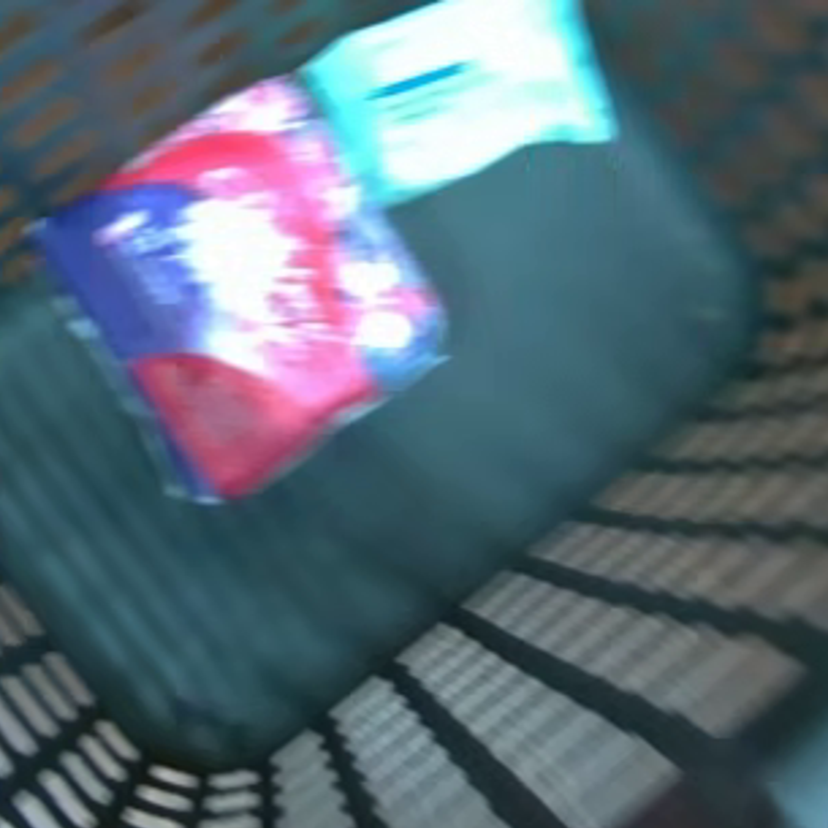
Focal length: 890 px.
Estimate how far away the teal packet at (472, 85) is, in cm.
41.7
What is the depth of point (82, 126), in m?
0.331
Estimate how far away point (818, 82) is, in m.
0.323
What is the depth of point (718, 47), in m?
0.352
